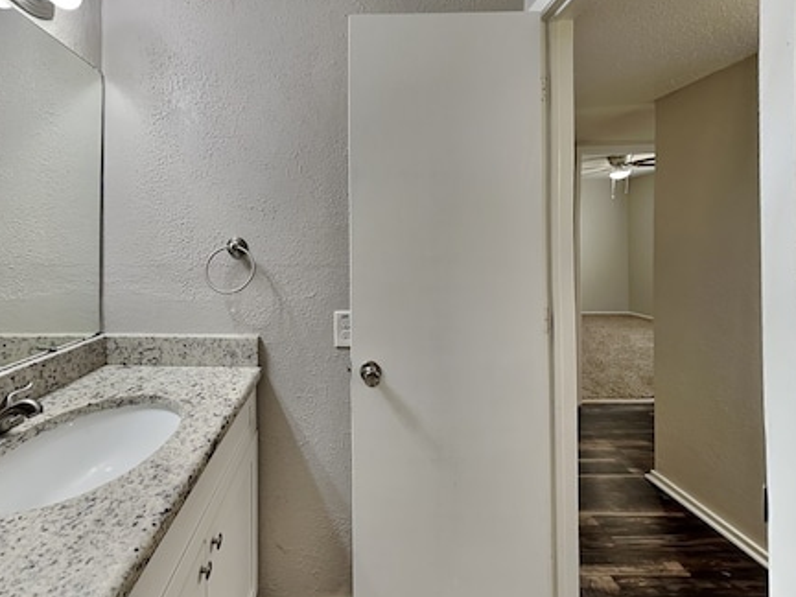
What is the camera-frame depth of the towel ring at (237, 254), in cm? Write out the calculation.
Edges: (231, 238), (231, 295)
Real size parallel to the image plane ~ 20.7 cm
Size in the image = 295 - 238 = 57 px
Focal length ~ 440 px
Depth = focal length * real size / size in the image = 440 * 20.7 / 57 = 159.8 cm
